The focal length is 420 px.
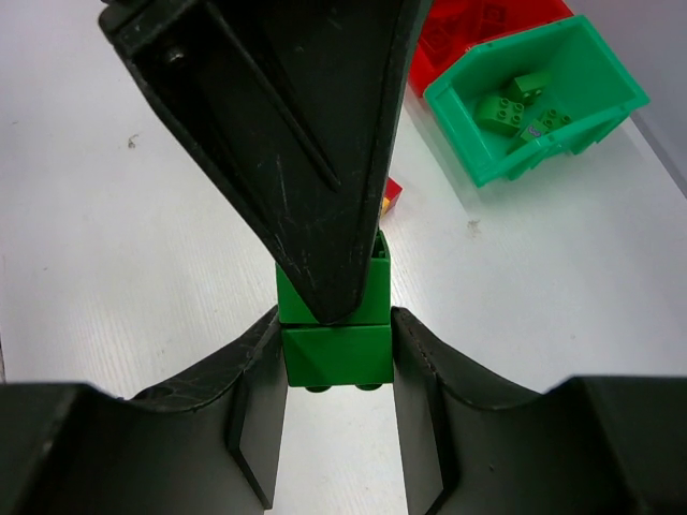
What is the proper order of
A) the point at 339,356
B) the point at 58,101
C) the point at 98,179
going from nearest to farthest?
the point at 339,356 < the point at 98,179 < the point at 58,101

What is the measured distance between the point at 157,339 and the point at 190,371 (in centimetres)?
30.3

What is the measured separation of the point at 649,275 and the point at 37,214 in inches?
23.91

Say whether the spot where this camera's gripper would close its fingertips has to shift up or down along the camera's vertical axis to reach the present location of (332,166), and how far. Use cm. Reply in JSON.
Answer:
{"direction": "up", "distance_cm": 4.2}

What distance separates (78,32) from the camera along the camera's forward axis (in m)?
0.468

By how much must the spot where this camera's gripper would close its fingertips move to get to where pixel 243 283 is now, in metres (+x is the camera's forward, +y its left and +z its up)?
(0.237, 0.088, -0.005)

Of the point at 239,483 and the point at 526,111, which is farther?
the point at 526,111

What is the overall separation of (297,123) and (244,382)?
0.191 ft

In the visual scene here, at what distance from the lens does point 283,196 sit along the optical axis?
0.349ft

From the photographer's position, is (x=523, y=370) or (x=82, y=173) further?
(x=82, y=173)

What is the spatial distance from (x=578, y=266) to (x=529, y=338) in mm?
98

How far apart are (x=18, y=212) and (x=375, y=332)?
1.353ft

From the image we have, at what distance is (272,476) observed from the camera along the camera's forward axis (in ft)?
0.358

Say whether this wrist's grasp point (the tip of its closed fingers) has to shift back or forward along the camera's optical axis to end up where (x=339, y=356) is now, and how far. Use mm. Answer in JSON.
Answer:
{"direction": "back", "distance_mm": 26}

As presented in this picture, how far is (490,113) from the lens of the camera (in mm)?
452

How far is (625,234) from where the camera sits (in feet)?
1.466

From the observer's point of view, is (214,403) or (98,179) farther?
(98,179)

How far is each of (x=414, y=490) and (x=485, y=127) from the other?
0.440 m

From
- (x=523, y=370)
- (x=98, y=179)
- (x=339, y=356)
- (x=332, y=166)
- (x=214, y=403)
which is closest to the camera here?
(x=214, y=403)

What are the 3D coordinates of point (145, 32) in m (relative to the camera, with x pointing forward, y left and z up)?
(0.082, 0.038, 0.044)

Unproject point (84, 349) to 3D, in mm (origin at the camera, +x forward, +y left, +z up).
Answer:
(352, 215, -78)

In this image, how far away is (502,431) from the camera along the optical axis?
46mm

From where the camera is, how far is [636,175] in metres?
0.477

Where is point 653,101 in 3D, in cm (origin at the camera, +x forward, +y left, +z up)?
(50.3, -37.7, 18.6)

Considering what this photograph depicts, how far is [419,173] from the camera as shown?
446 mm

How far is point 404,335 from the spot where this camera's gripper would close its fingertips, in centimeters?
4.0

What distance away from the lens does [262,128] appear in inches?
3.87
